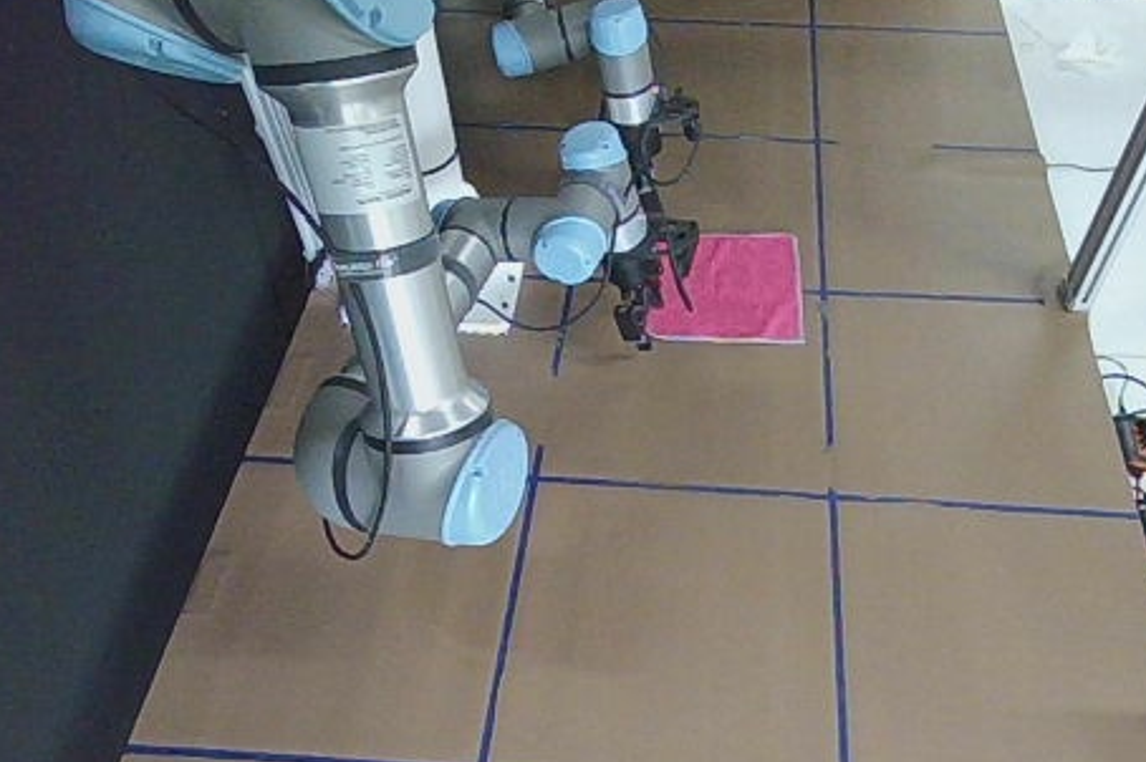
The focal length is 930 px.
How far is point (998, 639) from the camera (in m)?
1.116
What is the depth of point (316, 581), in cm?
116.0
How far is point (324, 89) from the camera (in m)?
0.643
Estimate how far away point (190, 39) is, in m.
0.651
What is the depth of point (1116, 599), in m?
1.145
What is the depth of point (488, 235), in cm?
109.3
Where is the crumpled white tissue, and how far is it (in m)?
(1086, 49), 2.039 m
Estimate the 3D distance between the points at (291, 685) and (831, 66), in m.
1.536
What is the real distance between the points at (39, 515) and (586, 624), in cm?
60.5
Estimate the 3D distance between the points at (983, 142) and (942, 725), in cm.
115.1
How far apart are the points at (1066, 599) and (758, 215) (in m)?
0.815
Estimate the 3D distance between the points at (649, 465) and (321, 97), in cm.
69.4
